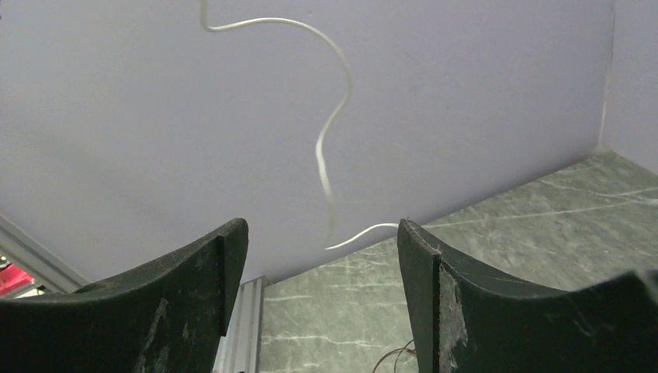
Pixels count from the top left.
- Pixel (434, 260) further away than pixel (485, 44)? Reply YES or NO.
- NO.
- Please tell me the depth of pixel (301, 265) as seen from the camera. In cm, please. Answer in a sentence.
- In camera coordinates, pixel (301, 265) has a depth of 68.3 cm.
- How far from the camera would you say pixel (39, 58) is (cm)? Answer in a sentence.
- The camera depth at pixel (39, 58) is 43.0 cm.
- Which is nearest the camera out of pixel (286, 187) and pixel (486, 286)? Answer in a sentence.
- Looking at pixel (286, 187) and pixel (486, 286), what sits nearer the lens is pixel (486, 286).
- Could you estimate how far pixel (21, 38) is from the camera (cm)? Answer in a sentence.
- Seen from the camera, pixel (21, 38) lies at a depth of 41.6 cm.
